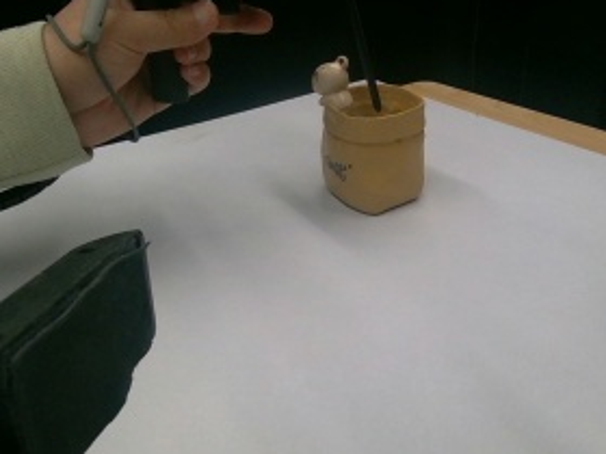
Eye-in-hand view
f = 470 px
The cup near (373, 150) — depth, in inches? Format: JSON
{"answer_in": 12.7}
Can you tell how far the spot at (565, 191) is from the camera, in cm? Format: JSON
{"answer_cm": 35.1}
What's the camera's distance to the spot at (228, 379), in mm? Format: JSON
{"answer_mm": 236}
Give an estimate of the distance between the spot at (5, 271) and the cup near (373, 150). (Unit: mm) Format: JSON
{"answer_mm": 265}
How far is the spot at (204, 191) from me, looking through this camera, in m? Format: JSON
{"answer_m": 0.409}
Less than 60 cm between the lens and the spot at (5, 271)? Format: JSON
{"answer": true}
